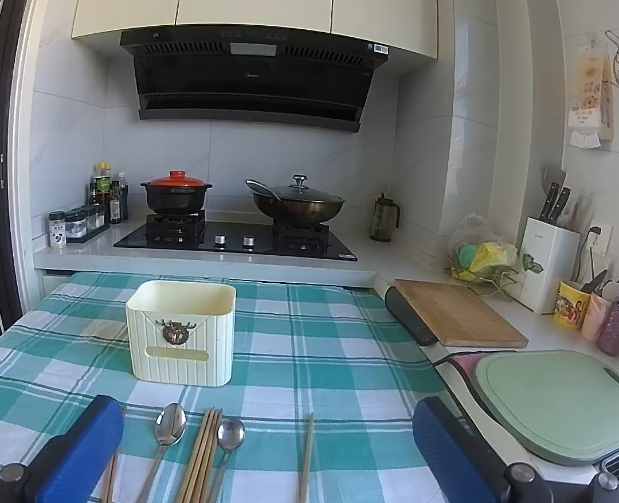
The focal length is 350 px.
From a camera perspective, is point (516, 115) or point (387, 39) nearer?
point (516, 115)

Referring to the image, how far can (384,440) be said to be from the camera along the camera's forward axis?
42.7cm

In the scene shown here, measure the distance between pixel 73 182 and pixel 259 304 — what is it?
33.89 inches

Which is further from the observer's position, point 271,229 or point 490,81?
point 271,229

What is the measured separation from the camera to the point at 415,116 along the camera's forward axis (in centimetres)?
126.4

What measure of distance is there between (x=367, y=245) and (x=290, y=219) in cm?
33.8

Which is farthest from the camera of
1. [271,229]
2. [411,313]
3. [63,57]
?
[271,229]

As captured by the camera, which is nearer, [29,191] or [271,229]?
[29,191]

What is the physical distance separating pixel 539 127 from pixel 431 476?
3.275 ft

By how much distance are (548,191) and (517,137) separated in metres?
0.19

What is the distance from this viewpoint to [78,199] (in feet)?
3.64

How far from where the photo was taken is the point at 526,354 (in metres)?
0.56

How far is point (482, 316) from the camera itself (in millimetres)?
702

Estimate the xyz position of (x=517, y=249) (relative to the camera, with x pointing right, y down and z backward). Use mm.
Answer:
(634, -25, -936)

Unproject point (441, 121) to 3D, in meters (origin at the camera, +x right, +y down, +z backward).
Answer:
(0.445, -0.440, -1.068)

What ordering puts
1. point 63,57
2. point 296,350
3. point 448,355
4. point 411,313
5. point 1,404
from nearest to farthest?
1. point 1,404
2. point 448,355
3. point 296,350
4. point 411,313
5. point 63,57

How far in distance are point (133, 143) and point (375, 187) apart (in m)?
1.05

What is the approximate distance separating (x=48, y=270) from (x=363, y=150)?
1287 millimetres

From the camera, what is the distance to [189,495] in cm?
29.5

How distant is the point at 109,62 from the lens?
119.3 centimetres

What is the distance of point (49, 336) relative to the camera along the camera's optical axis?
534 millimetres

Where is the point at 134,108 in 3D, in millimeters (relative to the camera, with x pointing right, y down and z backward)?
(-713, -633, -1279)

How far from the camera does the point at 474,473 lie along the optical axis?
7.0cm
